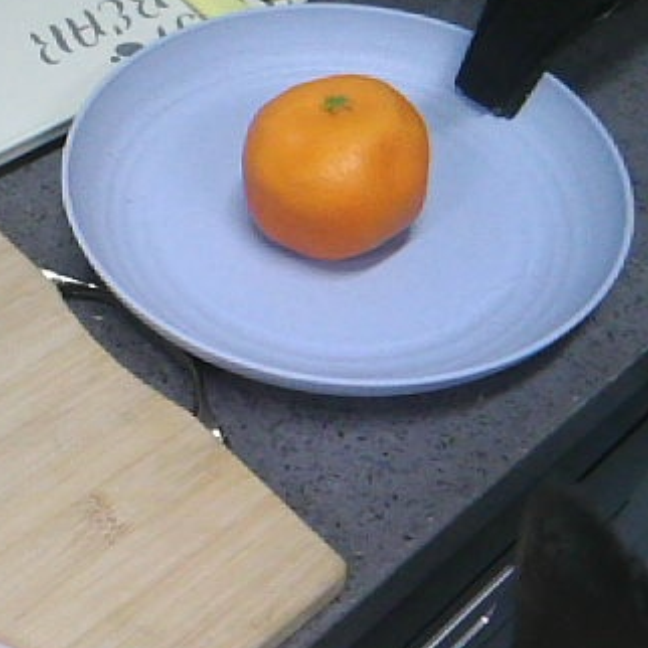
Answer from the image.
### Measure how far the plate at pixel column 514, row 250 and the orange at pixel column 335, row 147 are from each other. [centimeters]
8.8 cm.

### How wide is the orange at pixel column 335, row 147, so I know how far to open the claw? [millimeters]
72 mm.

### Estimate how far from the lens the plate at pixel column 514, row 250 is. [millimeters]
398 mm.

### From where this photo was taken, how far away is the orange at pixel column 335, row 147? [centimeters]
36.9 cm.

